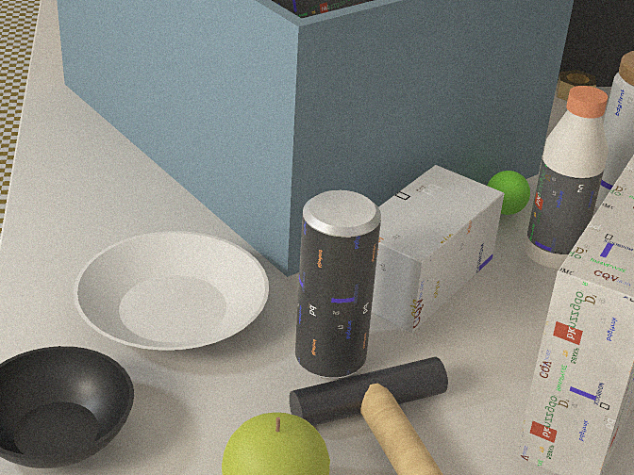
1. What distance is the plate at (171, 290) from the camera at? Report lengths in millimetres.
835 mm.
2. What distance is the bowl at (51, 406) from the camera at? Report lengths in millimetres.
725 mm.
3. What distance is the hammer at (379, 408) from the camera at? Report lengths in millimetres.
711 mm.
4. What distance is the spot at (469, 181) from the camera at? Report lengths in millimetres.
871 mm.
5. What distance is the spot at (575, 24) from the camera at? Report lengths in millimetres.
1146 mm.
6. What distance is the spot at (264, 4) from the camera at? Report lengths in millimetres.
767 mm.
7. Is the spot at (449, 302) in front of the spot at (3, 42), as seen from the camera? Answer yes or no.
Yes.
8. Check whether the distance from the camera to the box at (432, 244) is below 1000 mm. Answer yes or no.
Yes.
